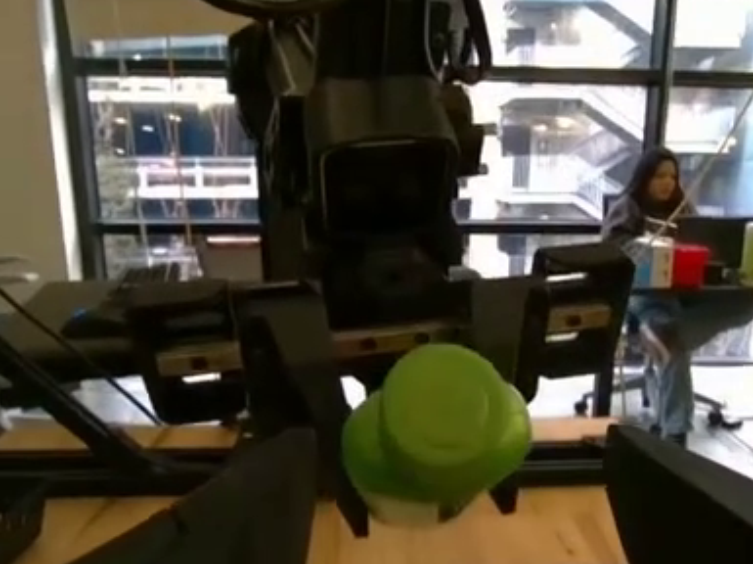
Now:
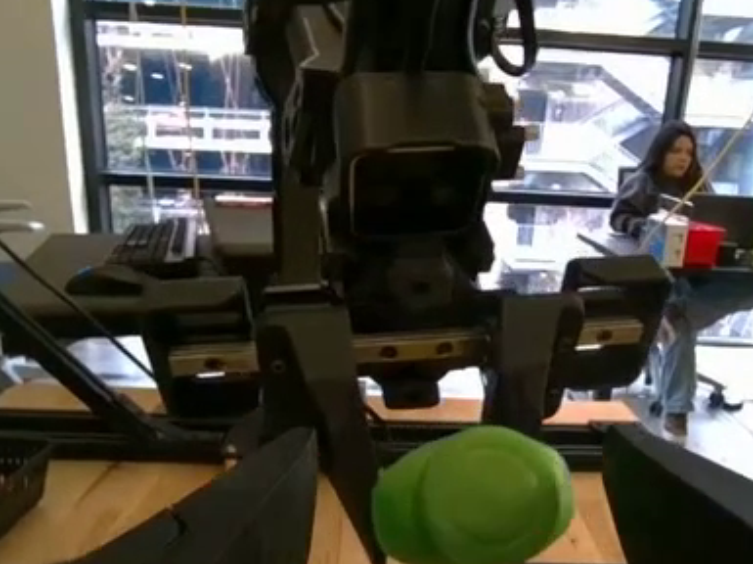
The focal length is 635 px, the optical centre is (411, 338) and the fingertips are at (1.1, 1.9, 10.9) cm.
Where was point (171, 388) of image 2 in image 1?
[160, 394]
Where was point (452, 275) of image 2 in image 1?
[423, 265]
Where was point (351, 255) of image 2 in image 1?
[326, 251]
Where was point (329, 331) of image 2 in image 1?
[306, 318]
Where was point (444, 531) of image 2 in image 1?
[415, 455]
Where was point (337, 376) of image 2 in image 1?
[315, 360]
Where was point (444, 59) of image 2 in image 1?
[404, 66]
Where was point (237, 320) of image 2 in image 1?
[221, 321]
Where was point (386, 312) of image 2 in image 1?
[362, 307]
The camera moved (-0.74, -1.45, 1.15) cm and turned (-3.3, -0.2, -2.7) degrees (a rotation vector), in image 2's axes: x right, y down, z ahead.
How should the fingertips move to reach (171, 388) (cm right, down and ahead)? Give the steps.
In image 1: (160, 394)
Lens distortion: small
With the camera's turn undone = (160, 394) rotated by (3.3, 0.2, 2.7) degrees = (162, 345)
Disparity in y = 345 - 388 = -43 px
Pixels from centre = 345 - 338 = 7 px
Depth = (focal length * move down - pixels from centre * move ahead) / disparity = (635 * (-1.45) - 7 * 1.15) / (-43) = (-920.75 - 8.05) / (-43) = -928.8 / (-43) = 21.6 cm
Right of the camera = (x - centre x) * depth / focal length = (171 - 411) * 21.6 / 635 = -8.2 cm
Down from the camera = (y - centre y) * depth / focal length = (388 - 338) * 21.6 / 635 = 1.7 cm
Offset = (right, down, depth) - fingertips = (-8.2, 1.7, 21.6) - (1.1, 1.9, 10.9) = (-9.3, -0.2, 10.7) cm
Would closing now pinch that exact spot? no
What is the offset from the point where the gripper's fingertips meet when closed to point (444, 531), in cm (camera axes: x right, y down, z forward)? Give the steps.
In image 1: (415, 455)
Lens distortion: small
With the camera's turn undone = (415, 455) rotated by (3.3, 0.2, 2.7) degrees = (413, 418)
Disparity in y = 418 - 531 = -113 px
Pixels from centre = 418 - 338 = 80 px
Depth = (focal length * move down - pixels from centre * move ahead) / disparity = (635 * (-1.45) - 80 * 1.15) / (-113) = (-920.75 - 92) / (-113) = -1012.75 / (-113) = 9.0 cm
Right of the camera = (x - centre x) * depth / focal length = (444 - 411) * 9.0 / 635 = 0.5 cm
Down from the camera = (y - centre y) * depth / focal length = (531 - 338) * 9.0 / 635 = 2.7 cm
Offset = (right, down, depth) - fingertips = (0.5, 2.7, 9.0) - (1.1, 1.9, 10.9) = (-0.6, 0.8, -1.9) cm
Would closing now pinch that exact spot? yes
